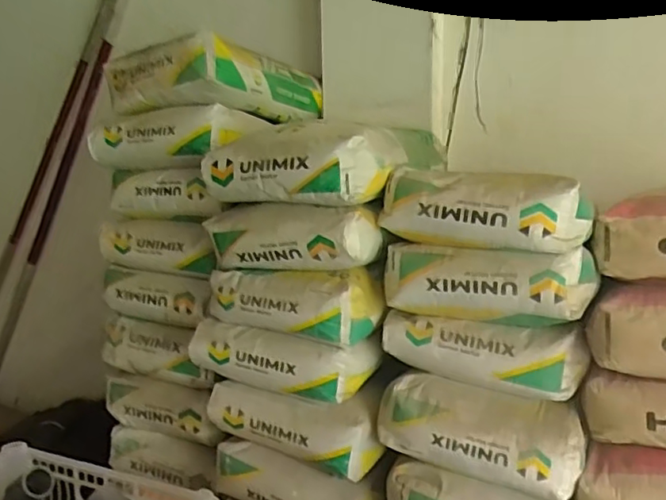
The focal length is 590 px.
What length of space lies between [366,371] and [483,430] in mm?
246

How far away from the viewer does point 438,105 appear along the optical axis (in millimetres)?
1548

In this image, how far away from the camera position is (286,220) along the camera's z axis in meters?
1.145

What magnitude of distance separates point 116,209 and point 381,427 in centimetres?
81.4

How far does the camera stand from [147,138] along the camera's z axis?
1337 millimetres

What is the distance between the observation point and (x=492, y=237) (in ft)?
3.310

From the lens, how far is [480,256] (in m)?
1.026

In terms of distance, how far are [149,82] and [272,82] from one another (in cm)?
29.3

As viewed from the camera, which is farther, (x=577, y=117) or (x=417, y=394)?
(x=577, y=117)

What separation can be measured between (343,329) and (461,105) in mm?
694

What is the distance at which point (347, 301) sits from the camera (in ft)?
3.615

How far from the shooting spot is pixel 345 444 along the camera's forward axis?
3.647ft

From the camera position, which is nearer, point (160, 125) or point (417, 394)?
point (417, 394)

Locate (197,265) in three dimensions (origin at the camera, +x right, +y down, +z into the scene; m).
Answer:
(-0.312, 0.035, 1.351)

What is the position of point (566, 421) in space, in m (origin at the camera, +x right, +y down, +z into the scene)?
(0.388, 0.284, 1.001)

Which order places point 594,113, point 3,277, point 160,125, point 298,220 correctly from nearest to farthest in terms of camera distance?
point 298,220 < point 160,125 < point 594,113 < point 3,277

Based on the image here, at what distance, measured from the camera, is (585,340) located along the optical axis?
39.99 inches

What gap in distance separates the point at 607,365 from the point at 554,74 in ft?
2.693

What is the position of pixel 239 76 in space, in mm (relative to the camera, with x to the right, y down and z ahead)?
(-210, -390, 1331)

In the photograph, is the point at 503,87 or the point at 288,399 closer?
the point at 288,399

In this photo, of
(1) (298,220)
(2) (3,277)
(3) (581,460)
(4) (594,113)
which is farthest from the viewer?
(2) (3,277)

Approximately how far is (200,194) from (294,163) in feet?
1.128

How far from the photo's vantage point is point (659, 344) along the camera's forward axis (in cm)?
92.4
